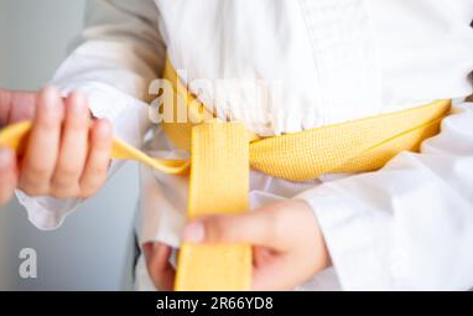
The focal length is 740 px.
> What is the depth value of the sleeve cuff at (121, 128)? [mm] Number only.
489
